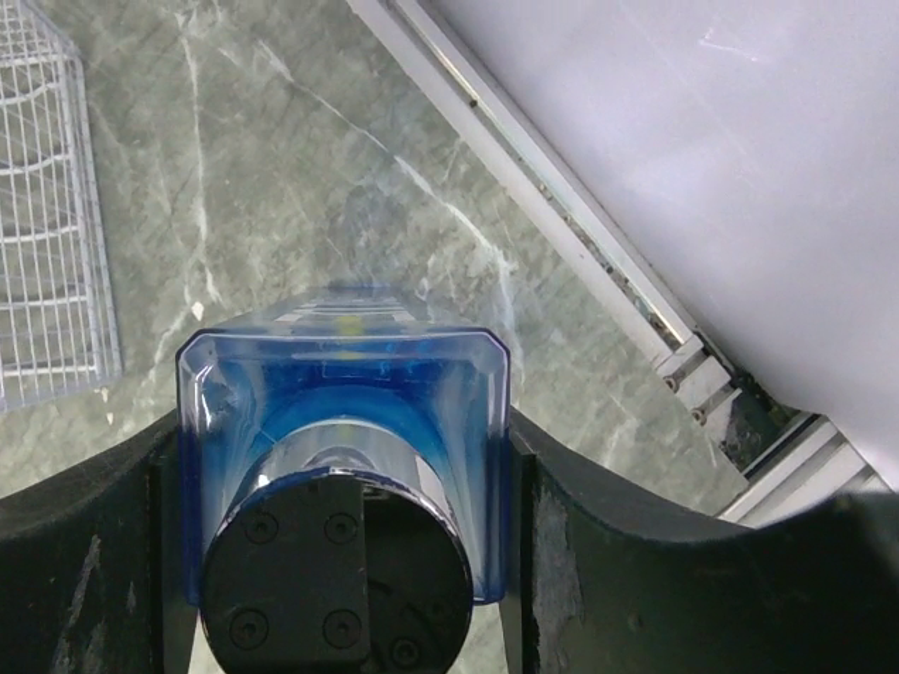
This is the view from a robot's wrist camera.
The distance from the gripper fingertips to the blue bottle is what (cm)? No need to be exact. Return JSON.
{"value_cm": 3}
